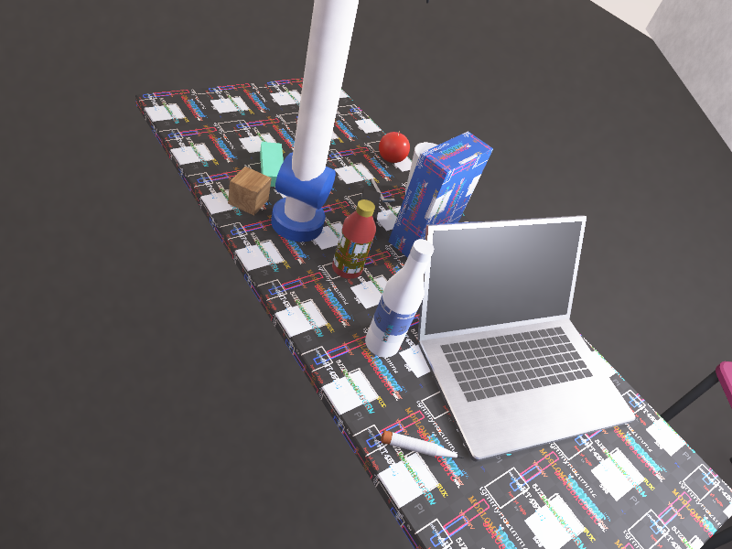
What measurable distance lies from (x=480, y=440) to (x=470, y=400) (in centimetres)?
6.9

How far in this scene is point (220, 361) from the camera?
173.0 cm

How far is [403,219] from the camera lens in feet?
3.539

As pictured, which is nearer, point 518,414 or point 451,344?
point 518,414

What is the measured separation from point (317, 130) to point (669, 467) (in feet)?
2.605

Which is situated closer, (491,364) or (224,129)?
(491,364)

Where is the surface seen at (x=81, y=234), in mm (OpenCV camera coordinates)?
(-981, -137, 1941)

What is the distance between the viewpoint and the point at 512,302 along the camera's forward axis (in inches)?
40.11

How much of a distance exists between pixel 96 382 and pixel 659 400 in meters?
1.896

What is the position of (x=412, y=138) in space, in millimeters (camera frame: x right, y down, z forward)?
(236, -694, 2874)

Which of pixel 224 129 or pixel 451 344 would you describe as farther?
pixel 224 129

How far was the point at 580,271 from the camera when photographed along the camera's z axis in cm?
245.8

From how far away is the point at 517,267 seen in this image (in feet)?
3.275

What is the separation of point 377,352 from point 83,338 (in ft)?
3.741

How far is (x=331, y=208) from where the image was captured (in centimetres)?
116.4

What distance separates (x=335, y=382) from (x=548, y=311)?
0.444m

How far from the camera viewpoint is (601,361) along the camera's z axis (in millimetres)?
1047

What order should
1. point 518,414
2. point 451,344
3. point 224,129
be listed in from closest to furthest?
point 518,414
point 451,344
point 224,129

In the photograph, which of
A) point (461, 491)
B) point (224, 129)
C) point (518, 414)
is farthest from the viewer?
point (224, 129)

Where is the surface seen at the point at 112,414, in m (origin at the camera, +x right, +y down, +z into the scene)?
(-0.695, 0.384, 1.539)

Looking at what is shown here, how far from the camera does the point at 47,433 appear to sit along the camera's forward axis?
1.466 metres

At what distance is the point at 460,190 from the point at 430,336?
29.1 cm

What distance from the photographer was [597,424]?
931 mm
